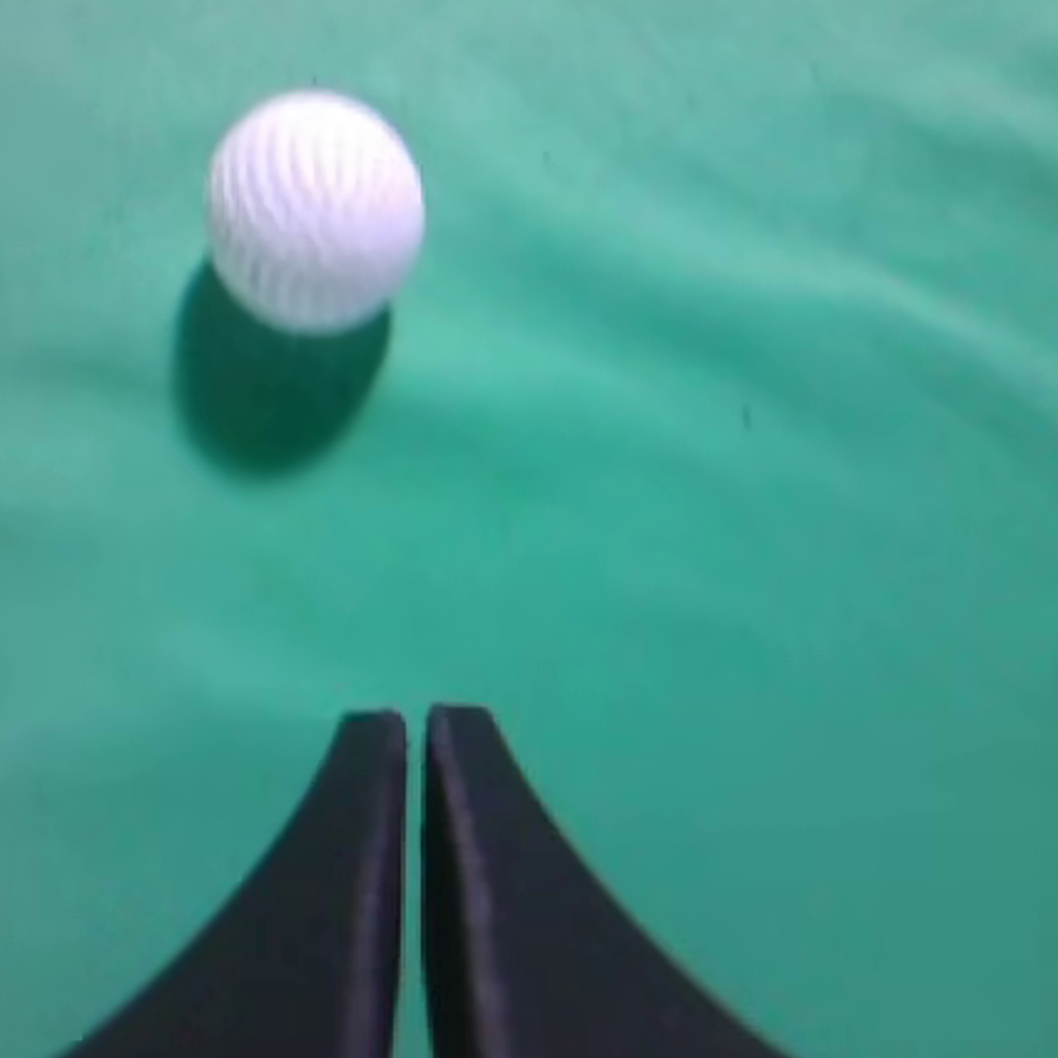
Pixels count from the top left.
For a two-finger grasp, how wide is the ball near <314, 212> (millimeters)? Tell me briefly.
The ball near <314, 212> is approximately 37 millimeters in width.
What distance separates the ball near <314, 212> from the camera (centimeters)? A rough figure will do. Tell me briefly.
The z-distance from the camera to the ball near <314, 212> is 21 centimeters.
